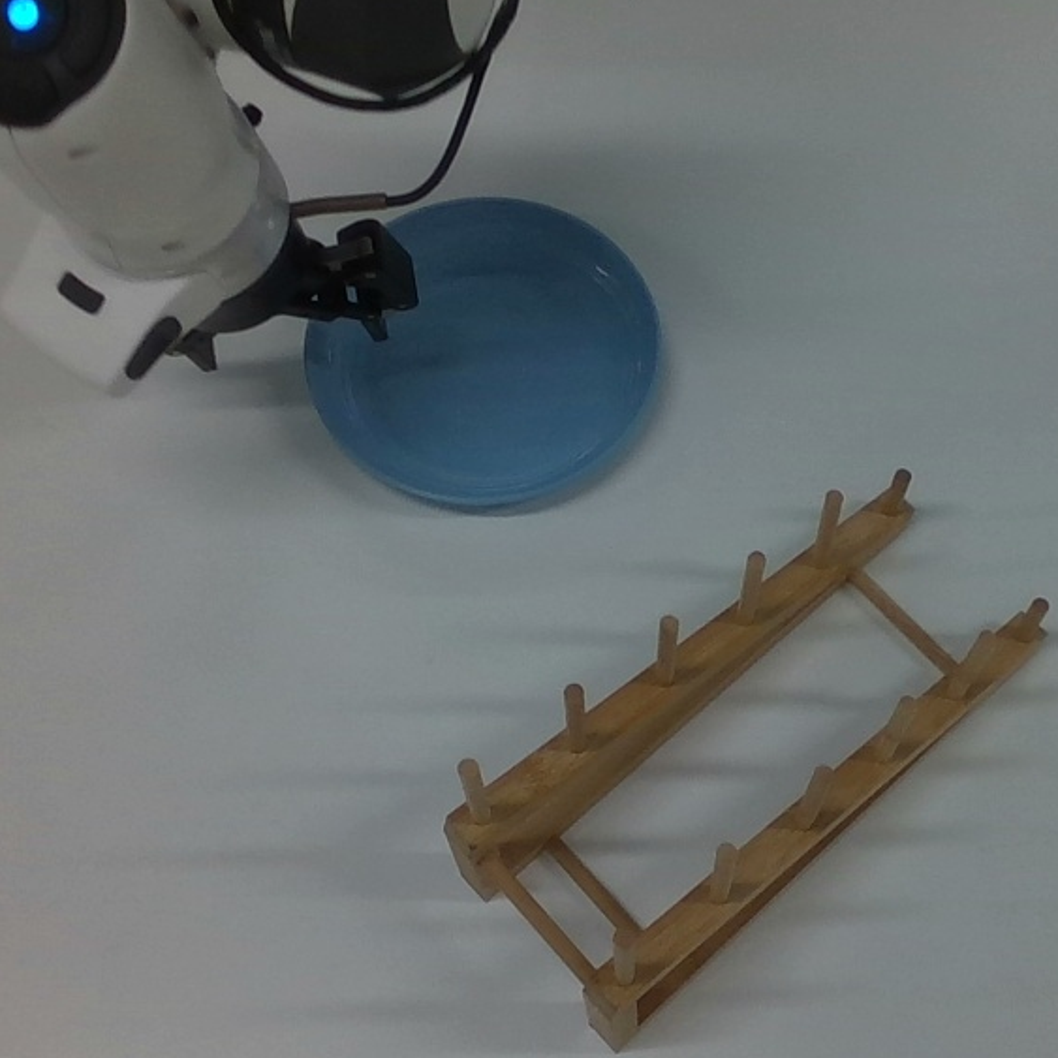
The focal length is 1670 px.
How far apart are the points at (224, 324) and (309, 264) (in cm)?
5.1
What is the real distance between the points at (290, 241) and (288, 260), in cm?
0.9
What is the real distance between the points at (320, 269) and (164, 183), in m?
0.185
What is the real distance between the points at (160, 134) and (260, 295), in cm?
16.1
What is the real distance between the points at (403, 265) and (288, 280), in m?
0.095
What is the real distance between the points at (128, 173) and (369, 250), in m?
0.207
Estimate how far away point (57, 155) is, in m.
0.583
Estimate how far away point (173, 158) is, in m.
0.614
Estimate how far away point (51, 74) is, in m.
0.564
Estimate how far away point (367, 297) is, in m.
0.855
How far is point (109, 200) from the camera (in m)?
0.615
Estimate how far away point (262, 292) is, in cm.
75.6
